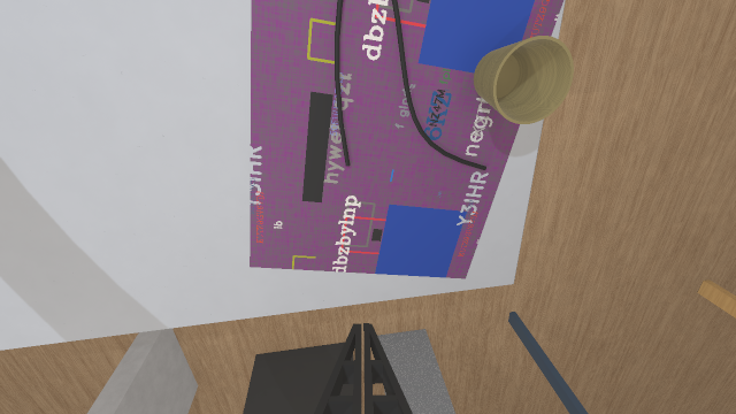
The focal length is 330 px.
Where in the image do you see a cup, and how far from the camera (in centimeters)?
(526, 78), 39.1 centimeters

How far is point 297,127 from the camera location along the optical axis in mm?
402

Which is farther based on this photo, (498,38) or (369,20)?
(498,38)

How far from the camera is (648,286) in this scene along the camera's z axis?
6.127ft

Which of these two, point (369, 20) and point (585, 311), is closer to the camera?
point (369, 20)

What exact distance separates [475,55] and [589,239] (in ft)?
5.414

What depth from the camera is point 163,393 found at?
1.466 m

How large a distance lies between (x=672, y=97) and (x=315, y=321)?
6.202 ft

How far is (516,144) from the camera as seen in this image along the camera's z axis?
0.448 m

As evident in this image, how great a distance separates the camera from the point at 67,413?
176.3cm

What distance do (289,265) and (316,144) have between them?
0.190 meters

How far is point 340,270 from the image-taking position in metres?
0.505

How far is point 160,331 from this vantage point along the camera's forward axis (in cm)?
149.2

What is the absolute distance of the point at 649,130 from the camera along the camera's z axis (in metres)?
1.426

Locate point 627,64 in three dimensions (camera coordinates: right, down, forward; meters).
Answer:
(1.019, -0.558, 1.287)

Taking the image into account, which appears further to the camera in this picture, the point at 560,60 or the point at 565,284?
the point at 565,284

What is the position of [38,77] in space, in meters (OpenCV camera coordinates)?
(-0.350, -0.137, 0.348)

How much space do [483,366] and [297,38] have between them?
85.19 inches
